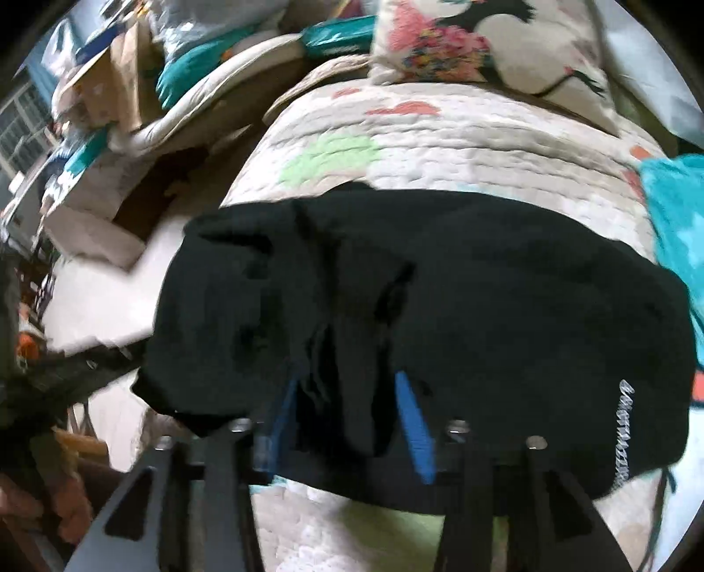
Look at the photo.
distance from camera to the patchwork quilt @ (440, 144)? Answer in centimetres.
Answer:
Maybe 21.0 cm.
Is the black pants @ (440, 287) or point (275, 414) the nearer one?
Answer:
Point (275, 414) is nearer.
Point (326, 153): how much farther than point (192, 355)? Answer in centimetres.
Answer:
Point (326, 153) sits 9.2 cm further back.
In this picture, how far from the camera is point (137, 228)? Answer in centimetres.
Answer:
84.9 cm.
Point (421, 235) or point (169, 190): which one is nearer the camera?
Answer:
Going with point (421, 235).
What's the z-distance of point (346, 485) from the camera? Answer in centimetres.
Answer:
11.5 cm from the camera.
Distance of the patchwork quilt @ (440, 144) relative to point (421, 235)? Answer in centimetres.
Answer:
They're about 13.4 cm apart.
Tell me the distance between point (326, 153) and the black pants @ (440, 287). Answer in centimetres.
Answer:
approx 19.3 cm
